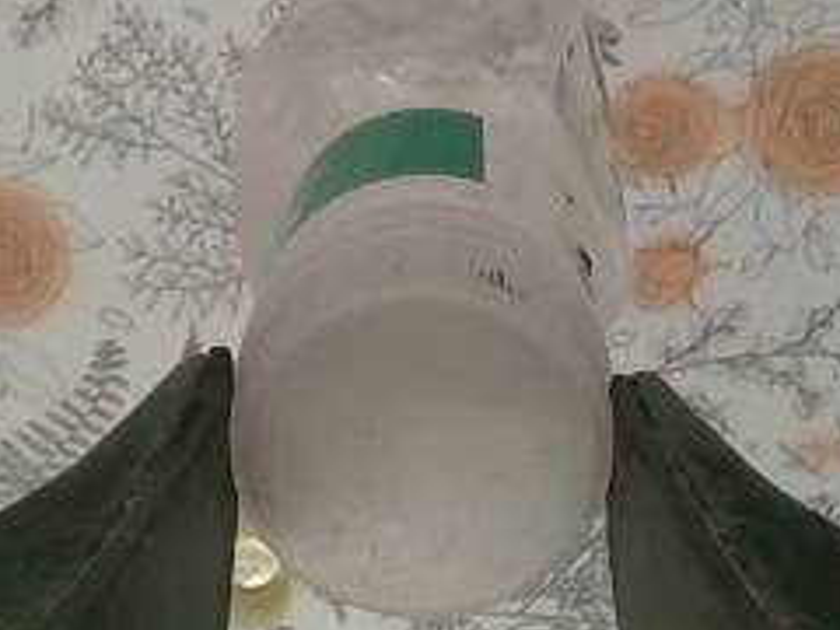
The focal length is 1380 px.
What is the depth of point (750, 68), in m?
0.344
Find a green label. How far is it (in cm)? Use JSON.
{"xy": [411, 141], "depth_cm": 17.8}
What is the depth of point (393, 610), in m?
0.147
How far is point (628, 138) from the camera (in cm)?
34.9
